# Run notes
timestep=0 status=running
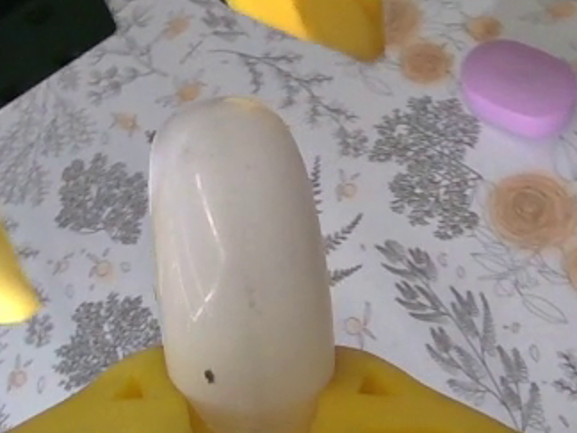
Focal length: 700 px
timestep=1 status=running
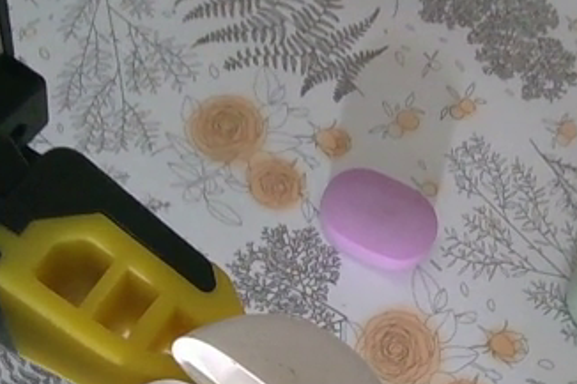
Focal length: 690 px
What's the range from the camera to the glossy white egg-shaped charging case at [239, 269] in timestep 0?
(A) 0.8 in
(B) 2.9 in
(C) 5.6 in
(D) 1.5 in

B

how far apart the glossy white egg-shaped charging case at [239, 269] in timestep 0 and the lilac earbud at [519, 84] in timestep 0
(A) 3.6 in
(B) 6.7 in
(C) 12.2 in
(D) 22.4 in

C

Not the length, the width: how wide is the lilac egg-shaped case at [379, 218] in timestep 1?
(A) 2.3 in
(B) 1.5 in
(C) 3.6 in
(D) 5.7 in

A

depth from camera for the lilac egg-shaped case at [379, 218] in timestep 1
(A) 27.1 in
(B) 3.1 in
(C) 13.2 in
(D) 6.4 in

C

